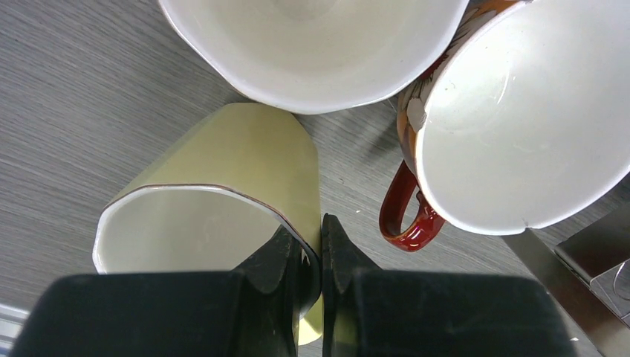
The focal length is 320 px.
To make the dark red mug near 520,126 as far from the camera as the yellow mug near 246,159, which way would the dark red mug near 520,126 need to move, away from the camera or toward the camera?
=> toward the camera
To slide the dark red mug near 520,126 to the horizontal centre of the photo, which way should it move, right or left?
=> left
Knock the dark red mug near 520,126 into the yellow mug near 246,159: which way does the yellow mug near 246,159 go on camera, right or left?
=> left
